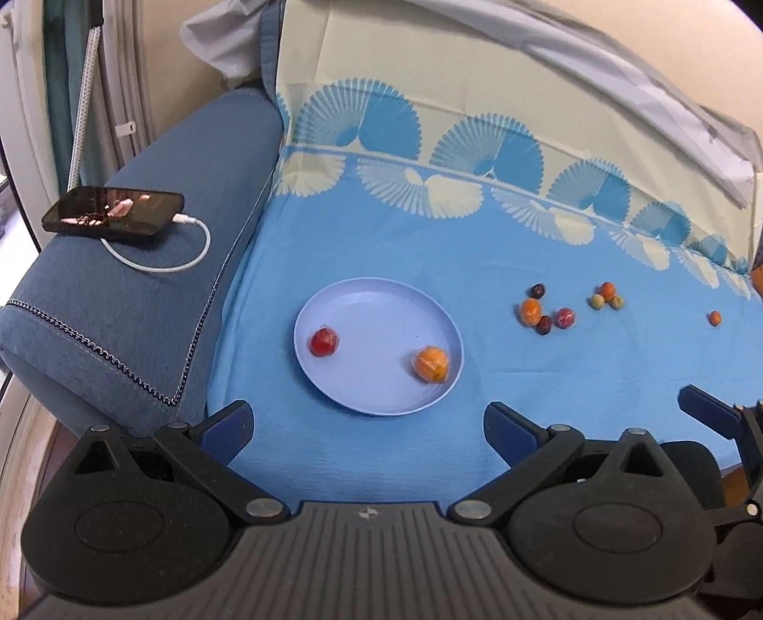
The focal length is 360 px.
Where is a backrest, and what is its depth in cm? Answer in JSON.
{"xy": [476, 96], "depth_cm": 61.3}
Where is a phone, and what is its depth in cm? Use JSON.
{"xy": [114, 211], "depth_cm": 27.1}
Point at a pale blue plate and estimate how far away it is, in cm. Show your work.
Location: (381, 305)
Edge pixels: (294, 347), (462, 347)
Size in pixels = 462 - 294 = 168 px
True size ≈ 19.9 cm
Distance = focal length * true size / size in pixels = 360 * 19.9 / 168 = 42.6 cm
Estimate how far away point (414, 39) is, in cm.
54.1
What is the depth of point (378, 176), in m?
0.690
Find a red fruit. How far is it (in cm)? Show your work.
Location: (324, 342)
Edge pixels: (312, 354), (335, 332)
Size in pixels = sqrt((335 - 312)^2 + (354 - 332)^2) = 32 px
True size ≈ 3.6 cm
Distance = focal length * true size / size in pixels = 360 * 3.6 / 32 = 40.5 cm
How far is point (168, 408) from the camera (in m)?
0.267
